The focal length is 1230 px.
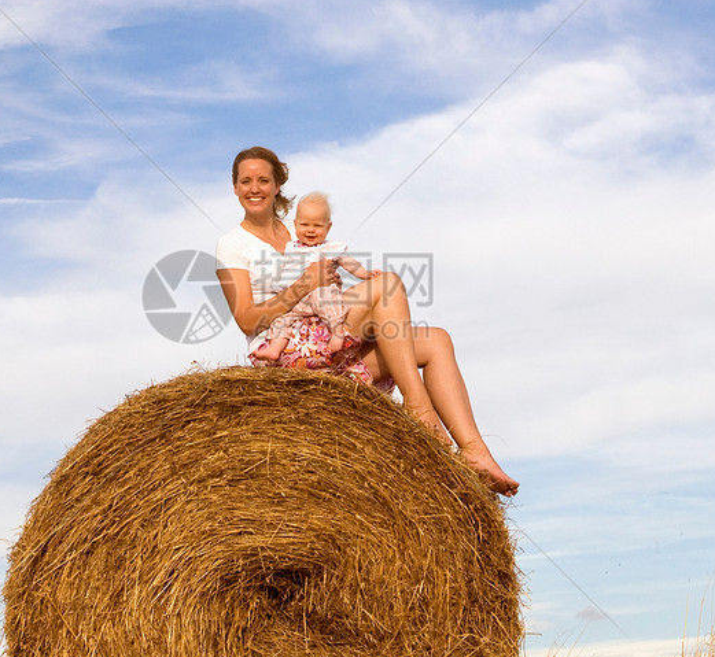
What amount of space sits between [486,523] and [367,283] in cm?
113

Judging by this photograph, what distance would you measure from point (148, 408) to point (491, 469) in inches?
58.0

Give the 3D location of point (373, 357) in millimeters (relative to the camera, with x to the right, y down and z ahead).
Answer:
(73, 130, 5533)

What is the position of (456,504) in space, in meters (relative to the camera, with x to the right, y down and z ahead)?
(0.40, 0.72, 5.05)

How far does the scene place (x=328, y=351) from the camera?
5408mm

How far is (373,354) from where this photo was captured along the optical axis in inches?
218

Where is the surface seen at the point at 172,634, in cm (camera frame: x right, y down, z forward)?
(-76, 126, 504)

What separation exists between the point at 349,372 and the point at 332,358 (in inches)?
5.2

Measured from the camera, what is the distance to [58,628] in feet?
16.6

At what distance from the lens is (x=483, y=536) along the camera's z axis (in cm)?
509

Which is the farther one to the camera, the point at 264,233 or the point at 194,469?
the point at 264,233

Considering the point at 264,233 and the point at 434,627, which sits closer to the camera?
the point at 434,627

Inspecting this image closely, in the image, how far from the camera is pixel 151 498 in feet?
16.6

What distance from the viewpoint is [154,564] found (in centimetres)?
506

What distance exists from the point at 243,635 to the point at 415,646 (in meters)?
0.72

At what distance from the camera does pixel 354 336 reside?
5.39 meters

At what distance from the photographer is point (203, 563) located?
199 inches

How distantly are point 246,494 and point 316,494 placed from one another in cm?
29

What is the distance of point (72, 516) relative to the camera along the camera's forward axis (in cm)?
508

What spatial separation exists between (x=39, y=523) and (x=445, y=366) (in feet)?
6.12

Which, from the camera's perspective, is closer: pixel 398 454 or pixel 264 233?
pixel 398 454
